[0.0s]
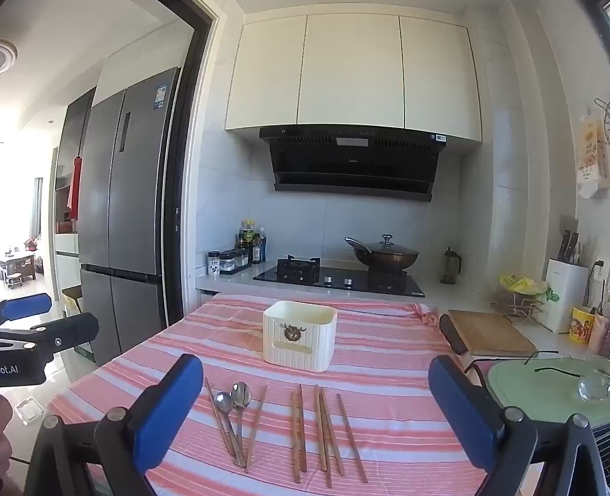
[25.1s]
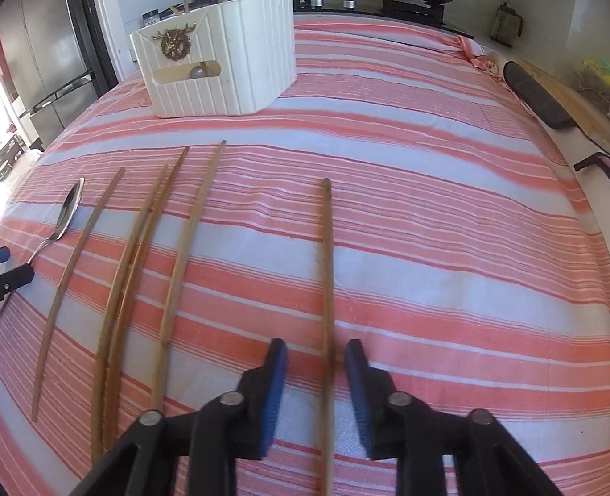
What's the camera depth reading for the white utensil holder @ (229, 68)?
Around 209 millimeters

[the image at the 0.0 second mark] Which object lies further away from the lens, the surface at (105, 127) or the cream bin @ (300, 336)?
The surface at (105, 127)

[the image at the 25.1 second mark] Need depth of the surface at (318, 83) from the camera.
Around 291 millimeters

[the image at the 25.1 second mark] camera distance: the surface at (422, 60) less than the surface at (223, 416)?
No

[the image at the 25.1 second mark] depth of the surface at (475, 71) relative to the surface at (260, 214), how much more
Around 203 millimeters

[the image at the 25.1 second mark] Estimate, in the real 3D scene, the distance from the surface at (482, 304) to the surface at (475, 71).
Around 509 millimeters

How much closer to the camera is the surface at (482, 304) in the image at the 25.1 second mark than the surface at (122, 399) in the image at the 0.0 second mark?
261 millimeters

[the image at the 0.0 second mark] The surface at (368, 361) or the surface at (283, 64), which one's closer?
The surface at (368, 361)

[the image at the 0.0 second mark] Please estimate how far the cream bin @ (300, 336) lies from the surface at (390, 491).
Around 381 millimeters

